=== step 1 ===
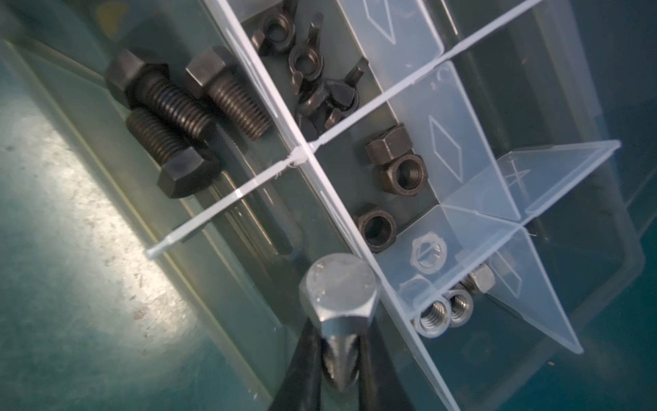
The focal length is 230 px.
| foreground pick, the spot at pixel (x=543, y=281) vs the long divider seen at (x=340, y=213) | The long divider seen at (x=340, y=213). |
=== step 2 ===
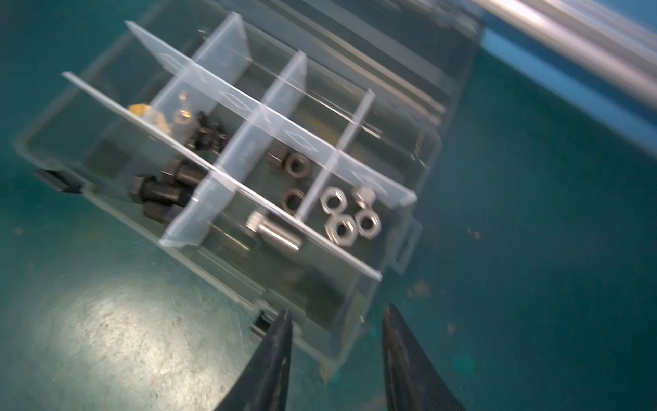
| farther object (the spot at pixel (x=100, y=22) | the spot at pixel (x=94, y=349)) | The spot at pixel (x=100, y=22). |
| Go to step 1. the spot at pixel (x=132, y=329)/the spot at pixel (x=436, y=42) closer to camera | The spot at pixel (x=436, y=42). |
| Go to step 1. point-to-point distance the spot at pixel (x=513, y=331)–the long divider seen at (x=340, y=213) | 14 centimeters. |
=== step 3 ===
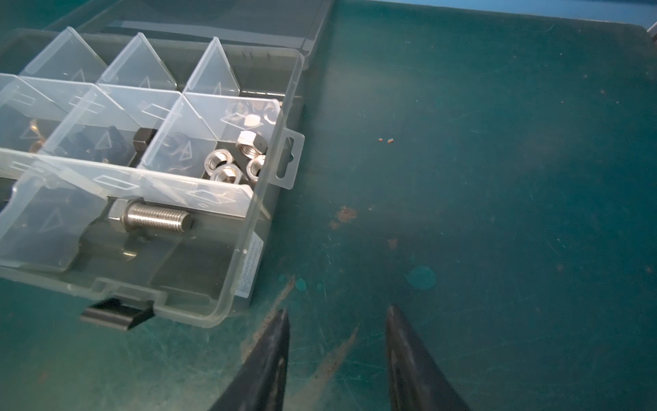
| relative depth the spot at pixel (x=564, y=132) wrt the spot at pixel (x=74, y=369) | 7 centimeters. |
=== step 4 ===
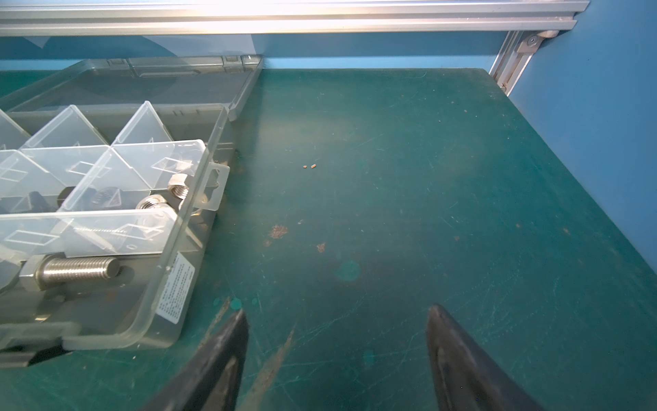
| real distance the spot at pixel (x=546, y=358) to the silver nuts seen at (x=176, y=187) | 31 centimeters. |
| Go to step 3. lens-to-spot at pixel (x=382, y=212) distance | 19 centimeters. |
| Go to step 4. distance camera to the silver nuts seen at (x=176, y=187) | 21 centimeters. |
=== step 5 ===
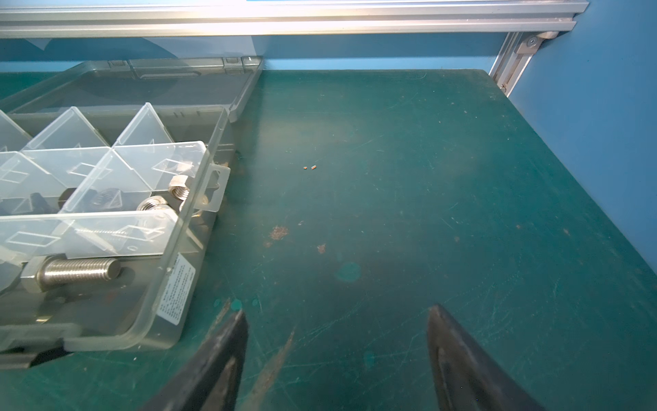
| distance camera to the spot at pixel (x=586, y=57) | 30 centimeters. |
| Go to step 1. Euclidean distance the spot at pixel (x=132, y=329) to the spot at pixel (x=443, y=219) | 19 centimeters. |
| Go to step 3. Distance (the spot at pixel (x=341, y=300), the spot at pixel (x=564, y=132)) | 25 centimeters. |
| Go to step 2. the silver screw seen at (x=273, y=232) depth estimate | 21 centimeters. |
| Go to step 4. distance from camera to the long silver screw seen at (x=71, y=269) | 17 centimeters. |
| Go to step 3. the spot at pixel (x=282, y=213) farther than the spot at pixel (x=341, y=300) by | 3 centimeters. |
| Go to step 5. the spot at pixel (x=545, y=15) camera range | 32 centimeters. |
